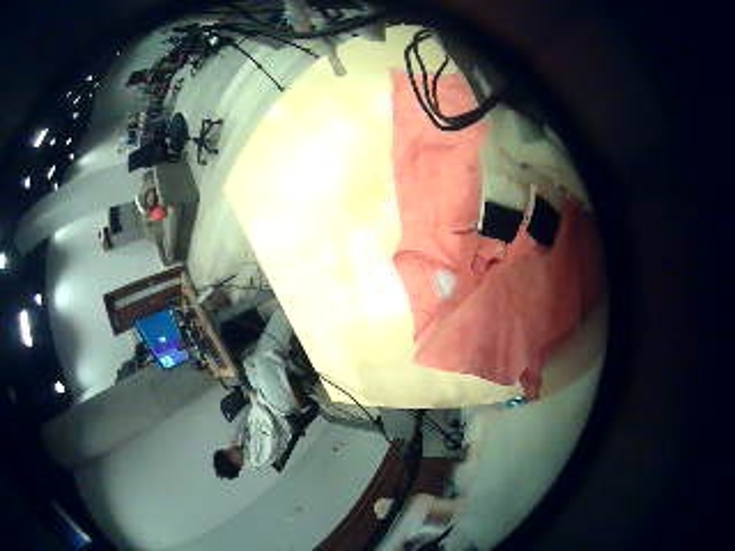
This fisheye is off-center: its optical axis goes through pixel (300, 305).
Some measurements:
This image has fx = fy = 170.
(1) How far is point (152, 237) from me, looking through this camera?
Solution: 318.7 cm
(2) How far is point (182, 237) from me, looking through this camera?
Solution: 282.6 cm
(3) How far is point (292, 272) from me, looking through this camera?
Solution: 40.8 cm
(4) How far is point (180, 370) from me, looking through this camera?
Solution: 184.3 cm
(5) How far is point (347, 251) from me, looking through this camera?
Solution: 29.6 cm
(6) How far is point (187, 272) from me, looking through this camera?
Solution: 390.9 cm
